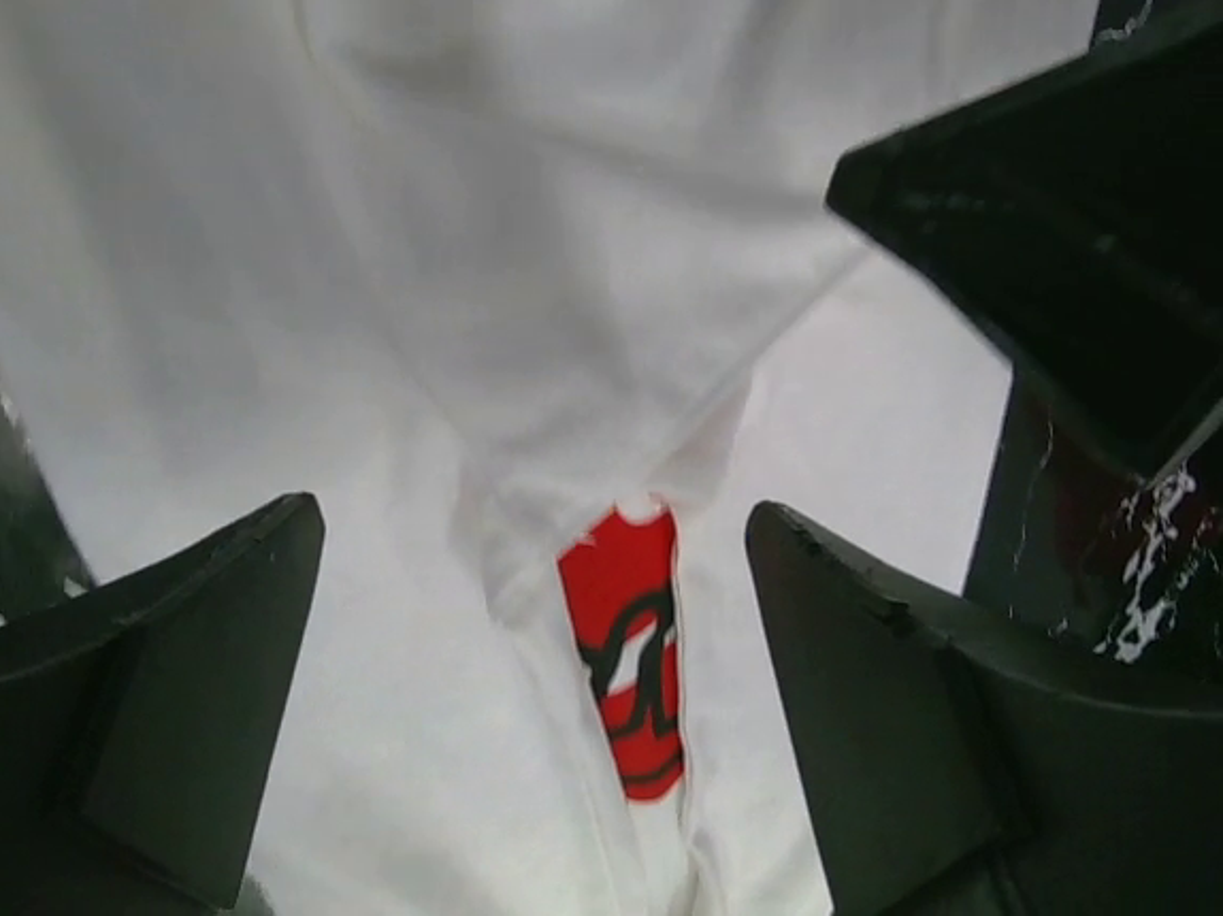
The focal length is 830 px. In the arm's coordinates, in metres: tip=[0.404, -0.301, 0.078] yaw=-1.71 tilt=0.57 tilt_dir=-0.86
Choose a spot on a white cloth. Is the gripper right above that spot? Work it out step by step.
White cloth: at (401, 207)
Spot straight below the gripper: (439, 391)
Offset right in the picture: about -0.006 m
Offset up in the picture: about 0.045 m
Picture right, in the arm's axes = (cos(yaw), sin(yaw)) = (cos(-1.71), sin(-1.71)) = (-0.139, -0.990)
Picture up, in the arm's axes = (-sin(yaw), cos(yaw)) = (0.990, -0.139)
Move = offset right * picture right + offset up * picture up = -0.006 * (-0.139, -0.990) + 0.045 * (0.990, -0.139) = (0.045, 0.000) m
Target = tip + move = (0.404, -0.301) + (0.045, 0.000) = (0.449, -0.301) m
Length of the move = sqrt(0.045^2 + 0.000^2) = 0.045 m
Lined up (within 0.02 m)? 0.045 >= 0.02, so no
